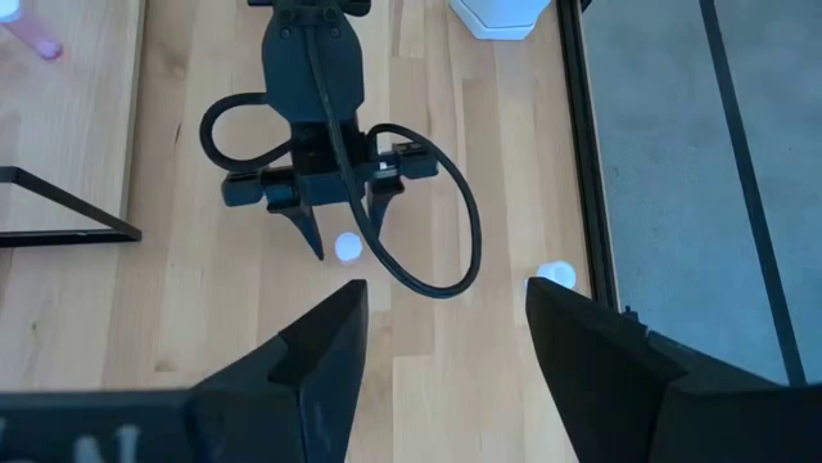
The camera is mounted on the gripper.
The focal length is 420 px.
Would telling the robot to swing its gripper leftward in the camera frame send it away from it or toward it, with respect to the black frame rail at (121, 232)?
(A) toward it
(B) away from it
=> A
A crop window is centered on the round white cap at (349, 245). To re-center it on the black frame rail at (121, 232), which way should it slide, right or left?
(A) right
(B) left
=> B
